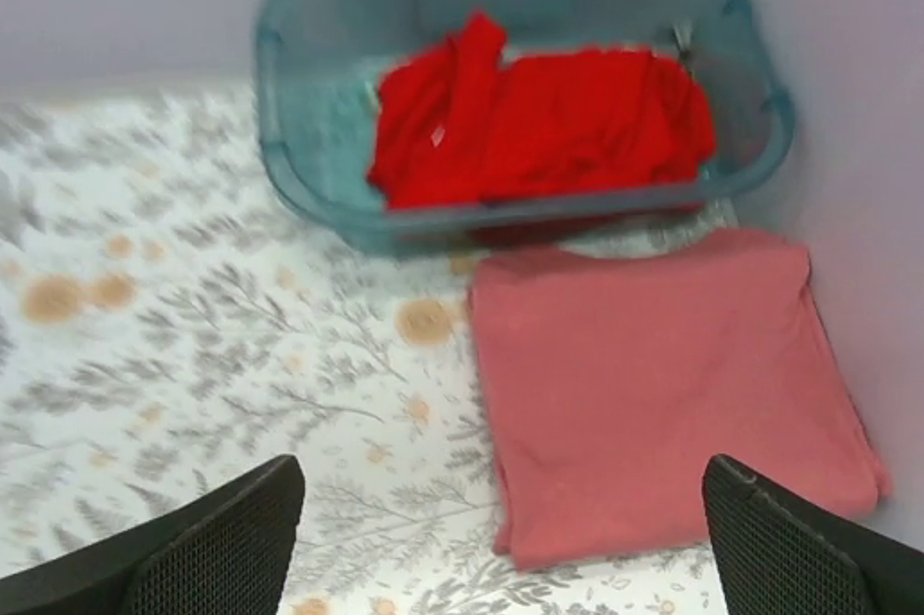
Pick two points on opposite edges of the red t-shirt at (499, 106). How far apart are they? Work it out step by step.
True size ≈ 25.7 cm
Endpoints: (377, 119), (700, 86)
Size in the image = √((700 − 377)² + (119 − 86)²) = 325 px
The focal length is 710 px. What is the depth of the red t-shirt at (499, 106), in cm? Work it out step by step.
Depth = focal length × true size / size in the image = 710 × 25.7 / 325 = 56.1 cm
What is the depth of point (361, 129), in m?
0.563
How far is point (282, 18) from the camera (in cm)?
50.4
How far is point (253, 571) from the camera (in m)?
0.120
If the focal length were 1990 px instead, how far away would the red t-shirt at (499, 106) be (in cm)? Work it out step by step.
Depth = focal length × true size / size in the image = 1990 × 25.7 / 325 = 157.4 cm
